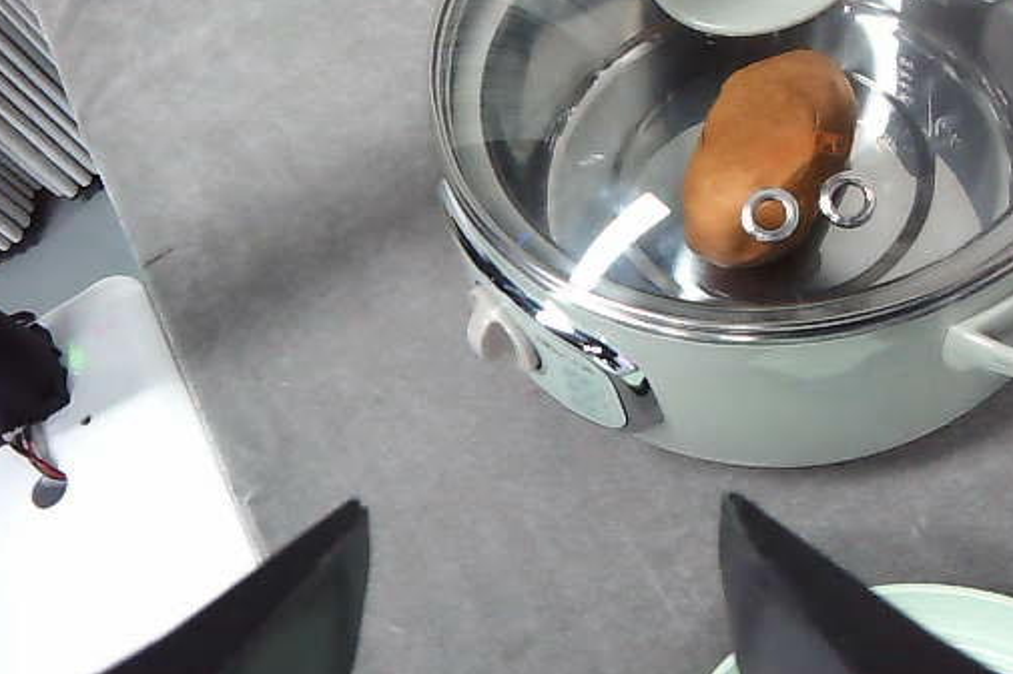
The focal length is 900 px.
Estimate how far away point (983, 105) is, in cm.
36.6
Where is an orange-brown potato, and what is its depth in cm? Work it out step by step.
Position in the image: (779, 123)
Edge pixels: (715, 264), (820, 54)
Span in the image = √((820 - 715)² + (264 - 54)²) = 235 px
Real span ≈ 9.0 cm
Depth = focal length × real span / span in the image = 900 × 9.0 / 235 = 34.5 cm
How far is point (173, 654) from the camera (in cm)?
8.3
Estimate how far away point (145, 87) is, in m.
0.579
